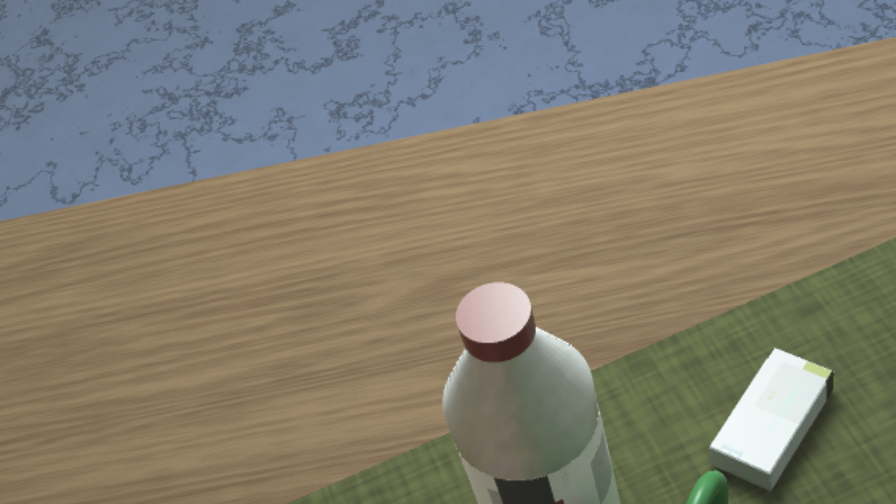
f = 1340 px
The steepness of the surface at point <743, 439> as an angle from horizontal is 0 deg.
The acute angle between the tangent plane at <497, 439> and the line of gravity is 28 deg.
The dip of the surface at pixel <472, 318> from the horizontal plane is 0 deg.
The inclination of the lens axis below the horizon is 47 deg.
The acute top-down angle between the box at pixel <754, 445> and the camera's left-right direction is 54 deg.
